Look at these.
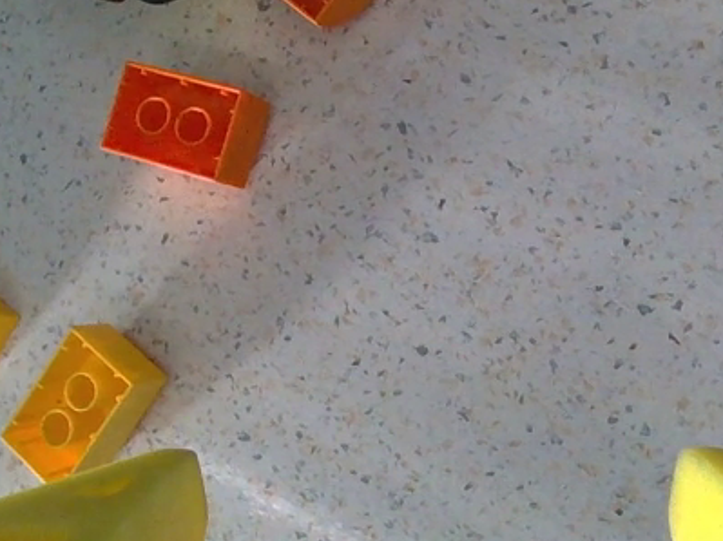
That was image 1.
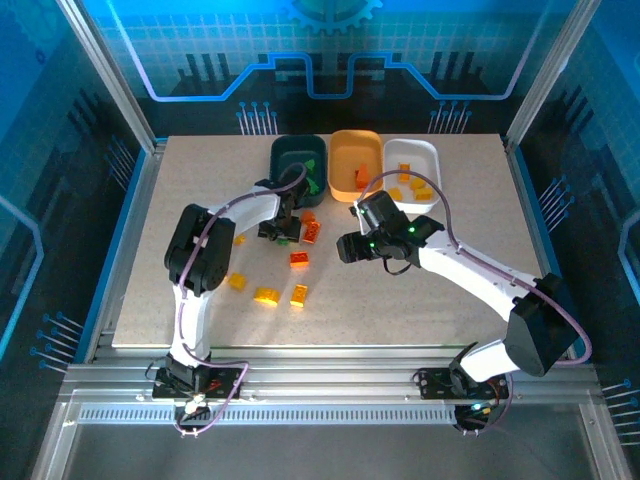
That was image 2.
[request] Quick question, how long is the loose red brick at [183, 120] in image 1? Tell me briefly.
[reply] Approximately 5.2 centimeters.
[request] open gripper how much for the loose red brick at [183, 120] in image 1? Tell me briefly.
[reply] It's about 3.1 centimeters across.
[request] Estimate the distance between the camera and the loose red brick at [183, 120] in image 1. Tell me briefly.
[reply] It's roughly 23.6 centimeters from the lens.
